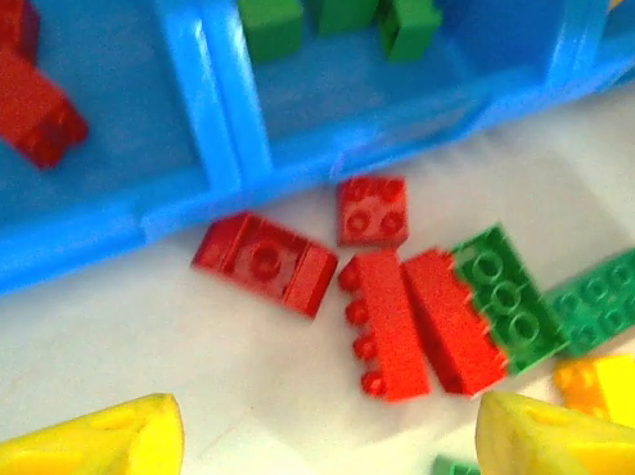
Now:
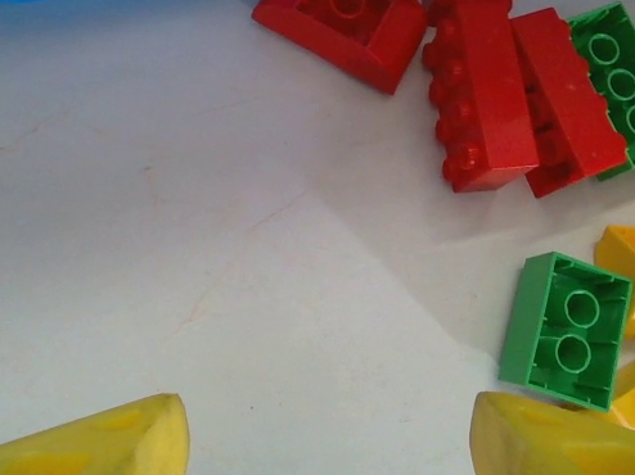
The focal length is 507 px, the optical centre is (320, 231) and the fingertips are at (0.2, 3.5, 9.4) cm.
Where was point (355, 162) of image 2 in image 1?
[286, 382]
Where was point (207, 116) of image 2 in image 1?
[158, 357]
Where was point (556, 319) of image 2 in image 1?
out of view
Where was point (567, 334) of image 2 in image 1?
out of view
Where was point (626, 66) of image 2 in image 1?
[509, 278]
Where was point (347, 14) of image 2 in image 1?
[266, 267]
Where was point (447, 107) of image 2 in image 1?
[362, 327]
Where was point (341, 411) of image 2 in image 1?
out of view
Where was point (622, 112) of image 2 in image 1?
[507, 322]
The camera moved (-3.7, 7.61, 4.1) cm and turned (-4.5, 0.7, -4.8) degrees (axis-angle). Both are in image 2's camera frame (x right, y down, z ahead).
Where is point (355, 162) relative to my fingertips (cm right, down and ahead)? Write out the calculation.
In image 1: (286, 382)
Lens distortion: small
With the camera's turn undone = (286, 382) rotated by (4.5, -0.7, 4.8) degrees = (270, 336)
Shift in y = 336 - 162 = 174 px
Pixels from centre = 336 - 231 = 105 px
Depth = (focal length * move down - pixels from centre * move ahead) / shift = (507 * 7.61 - 105 * 4.1) / 174 = (3858.27 - 430.5) / 174 = 3427.77 / 174 = 19.7 cm
Right of the camera = (x - centre x) * depth / focal length = (355 - 320) * 19.7 / 507 = 1.4 cm
Down from the camera = (y - centre y) * depth / focal length = (162 - 231) * 19.7 / 507 = -2.7 cm
Offset = (right, down, depth) - fingertips = (1.4, -2.7, 19.7) - (0.2, 3.5, 9.4) = (1.2, -6.2, 10.3) cm
Between the fingers? no
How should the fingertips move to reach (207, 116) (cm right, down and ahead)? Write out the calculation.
In image 1: (158, 357)
Lens distortion: small
With the camera's turn undone = (158, 357) rotated by (4.5, -0.7, 4.8) degrees = (145, 302)
Shift in y = 302 - 116 = 186 px
Pixels from centre = 302 - 231 = 71 px
Depth = (focal length * move down - pixels from centre * move ahead) / shift = (507 * 7.61 - 71 * 4.1) / 186 = (3858.27 - 291.1) / 186 = 3567.17 / 186 = 19.2 cm
Right of the camera = (x - centre x) * depth / focal length = (207 - 320) * 19.2 / 507 = -4.3 cm
Down from the camera = (y - centre y) * depth / focal length = (116 - 231) * 19.2 / 507 = -4.4 cm
Offset = (right, down, depth) - fingertips = (-4.3, -4.4, 19.2) - (0.2, 3.5, 9.4) = (-4.5, -7.9, 9.8) cm
Between the fingers? no
